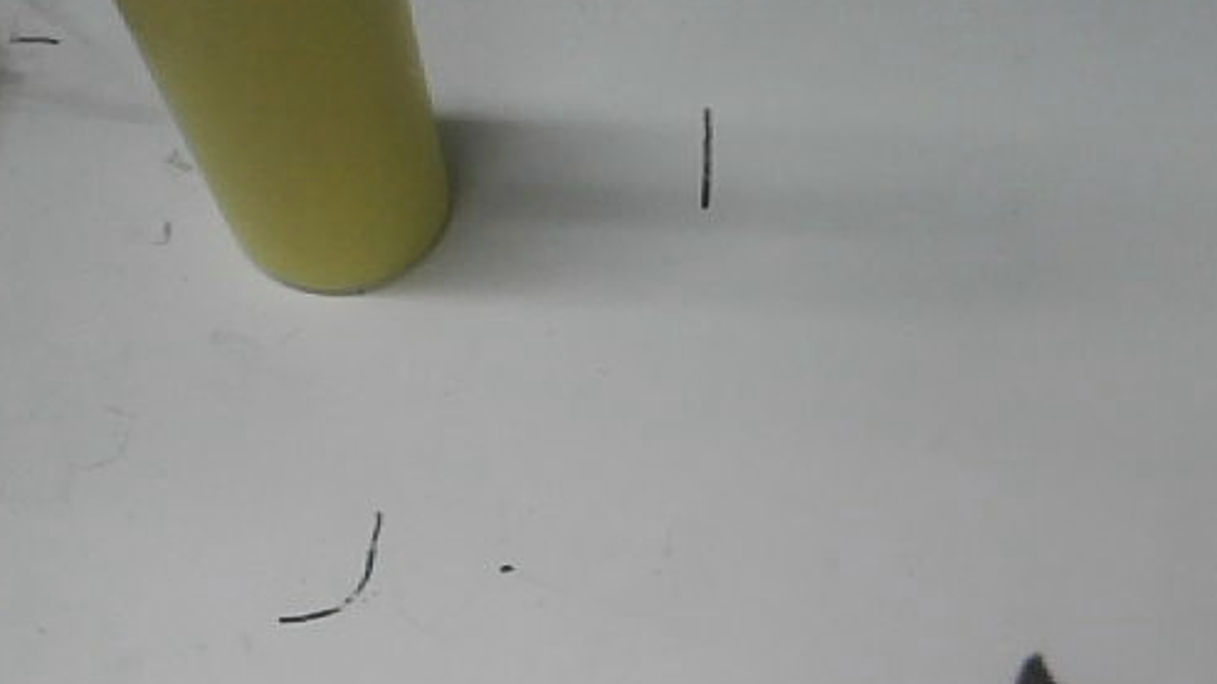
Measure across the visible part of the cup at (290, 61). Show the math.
True size ~ 6.0 cm
Opposite edges: (177, 118), (407, 3)
Size in pixels = sqrt((407 - 177)**2 + (118 - 3)**2) = 257 px
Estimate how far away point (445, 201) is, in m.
0.352
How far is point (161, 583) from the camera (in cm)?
30.6
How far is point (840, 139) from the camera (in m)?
0.381
